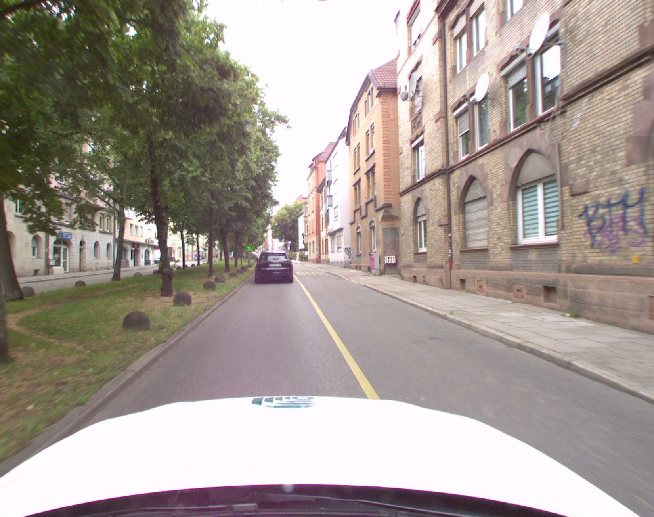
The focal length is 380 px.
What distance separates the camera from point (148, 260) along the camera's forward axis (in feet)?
183

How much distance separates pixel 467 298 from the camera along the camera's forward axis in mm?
12407

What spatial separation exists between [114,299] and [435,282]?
12.1 meters

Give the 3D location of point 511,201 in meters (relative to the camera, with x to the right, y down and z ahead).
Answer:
(5.24, -1.64, 11.95)

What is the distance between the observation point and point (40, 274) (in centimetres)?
2734

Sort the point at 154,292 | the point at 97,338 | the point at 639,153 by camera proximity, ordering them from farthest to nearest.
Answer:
1. the point at 154,292
2. the point at 639,153
3. the point at 97,338

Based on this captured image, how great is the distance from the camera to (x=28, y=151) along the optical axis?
619cm

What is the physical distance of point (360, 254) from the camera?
30413 mm

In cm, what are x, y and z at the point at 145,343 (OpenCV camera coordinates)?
(-288, 132, 577)

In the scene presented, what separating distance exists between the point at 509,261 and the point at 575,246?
9.68ft

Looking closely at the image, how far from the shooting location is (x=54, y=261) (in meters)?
29.0

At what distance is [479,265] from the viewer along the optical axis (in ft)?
45.1

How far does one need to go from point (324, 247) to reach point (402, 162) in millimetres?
32765

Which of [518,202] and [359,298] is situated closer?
[518,202]

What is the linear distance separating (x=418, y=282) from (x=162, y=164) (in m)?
12.2

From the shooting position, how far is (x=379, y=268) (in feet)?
81.9

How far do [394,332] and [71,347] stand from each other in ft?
18.5

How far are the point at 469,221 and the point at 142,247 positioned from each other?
159 ft

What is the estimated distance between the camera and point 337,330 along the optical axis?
758cm

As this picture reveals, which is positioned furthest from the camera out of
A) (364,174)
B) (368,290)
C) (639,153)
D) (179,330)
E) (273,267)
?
(364,174)

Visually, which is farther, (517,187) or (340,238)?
(340,238)

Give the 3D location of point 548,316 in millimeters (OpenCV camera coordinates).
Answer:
(4689, 1240, 9051)
